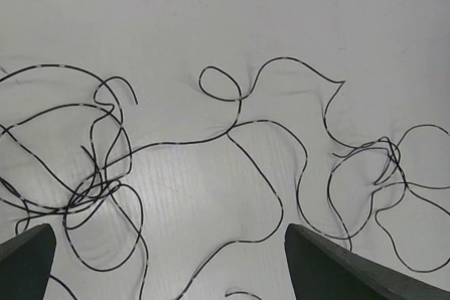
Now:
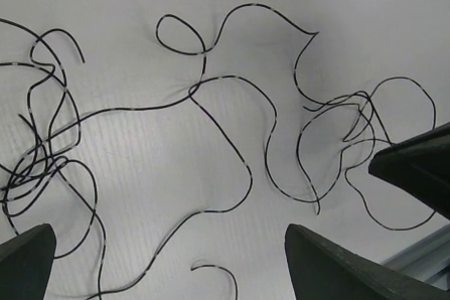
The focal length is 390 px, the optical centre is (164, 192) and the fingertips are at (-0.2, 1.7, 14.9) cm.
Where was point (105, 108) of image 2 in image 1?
[153, 142]
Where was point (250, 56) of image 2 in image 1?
[282, 103]
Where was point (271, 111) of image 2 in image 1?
[301, 152]
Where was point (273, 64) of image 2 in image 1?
[303, 110]
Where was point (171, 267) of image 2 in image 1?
[207, 291]
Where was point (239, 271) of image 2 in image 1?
out of view
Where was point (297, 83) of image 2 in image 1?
[327, 127]
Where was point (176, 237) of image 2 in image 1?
[212, 263]
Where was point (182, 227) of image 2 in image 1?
[218, 254]
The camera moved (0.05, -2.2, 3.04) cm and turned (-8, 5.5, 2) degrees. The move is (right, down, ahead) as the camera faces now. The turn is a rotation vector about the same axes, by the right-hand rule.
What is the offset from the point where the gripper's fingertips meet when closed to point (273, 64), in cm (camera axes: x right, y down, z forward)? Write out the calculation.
Same point in image 1: (303, 110)
Lens distortion: small
With the camera's turn undone = (303, 110) rotated by (8, -5.5, -2) degrees = (263, 50)
Disparity in y = 50 − 64 = -14 px
Pixels from centre = 50 − 192 = -142 px
Depth = (focal length × move down − pixels from centre × move ahead) / disparity = (390 × (-2.2) − (-142) × 3.04) / (-14) = (-858 − (-431.68)) / (-14) = -426.32 / (-14) = 30.5 cm
Right of the camera ≈ 8.7 cm
Down from the camera ≈ -10.1 cm
Offset = (right, down, depth) − fingertips = (8.7, -10.1, 30.5) − (-0.2, 1.7, 14.9) = (8.9, -11.8, 15.6) cm
Between the fingers? no
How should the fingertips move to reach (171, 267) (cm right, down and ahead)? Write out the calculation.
Same point in image 1: (207, 291)
Lens distortion: small
With the camera's turn undone = (207, 291) rotated by (8, -5.5, -2) degrees = (171, 233)
Disparity in y = 233 − 267 = -34 px
Pixels from centre = 233 − 192 = 41 px
Depth = (focal length × move down − pixels from centre × move ahead) / disparity = (390 × (-2.2) − 41 × 3.04) / (-34) = (-858 − 124.64) / (-34) = -982.64 / (-34) = 28.9 cm
Right of the camera = (x − centre x) × depth / focal length = (171 − 164) × 28.9 / 390 = 0.5 cm
Down from the camera = (y − centre y) × depth / focal length = (267 − 192) × 28.9 / 390 = 5.6 cm
Offset = (right, down, depth) − fingertips = (0.5, 5.6, 28.9) − (-0.2, 1.7, 14.9) = (0.7, 3.9, 14.0) cm
Between the fingers? no
